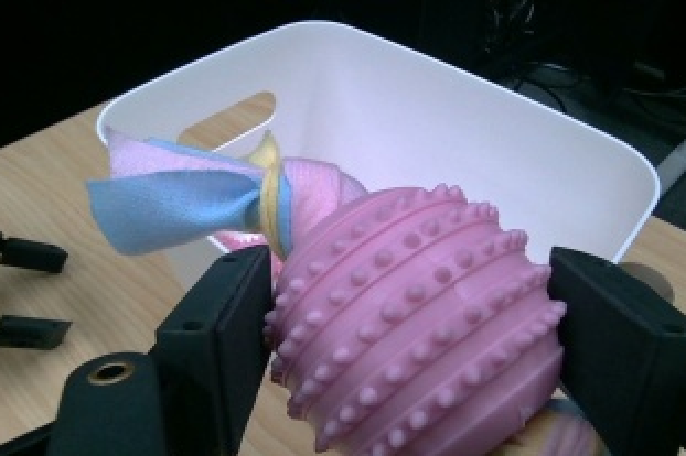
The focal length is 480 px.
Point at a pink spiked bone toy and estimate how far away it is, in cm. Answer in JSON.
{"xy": [413, 318], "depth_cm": 7.3}
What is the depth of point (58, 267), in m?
0.369
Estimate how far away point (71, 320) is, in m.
0.347
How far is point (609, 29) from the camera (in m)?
1.357
